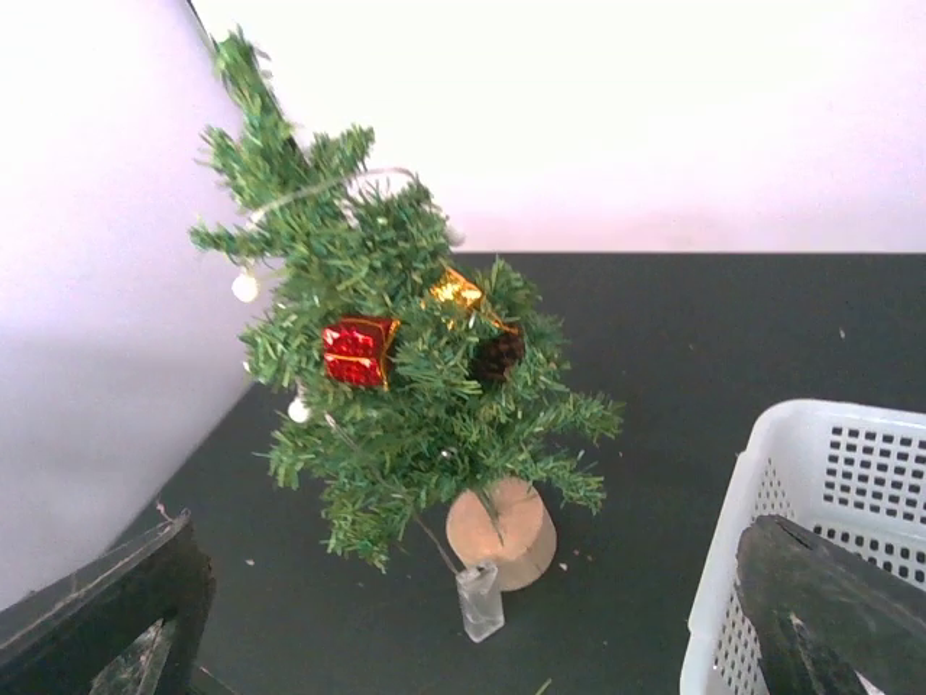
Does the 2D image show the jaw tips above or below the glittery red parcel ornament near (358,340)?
Below

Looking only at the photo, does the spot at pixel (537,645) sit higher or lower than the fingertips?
Lower

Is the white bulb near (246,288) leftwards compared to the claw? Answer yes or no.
Yes

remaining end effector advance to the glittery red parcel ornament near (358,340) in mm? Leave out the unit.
218

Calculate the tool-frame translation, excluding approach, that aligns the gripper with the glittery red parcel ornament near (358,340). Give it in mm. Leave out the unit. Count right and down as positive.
[-63, 64]

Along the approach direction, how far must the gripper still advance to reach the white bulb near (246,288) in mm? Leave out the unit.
250

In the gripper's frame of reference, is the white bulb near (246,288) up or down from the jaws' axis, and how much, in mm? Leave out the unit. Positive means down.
45

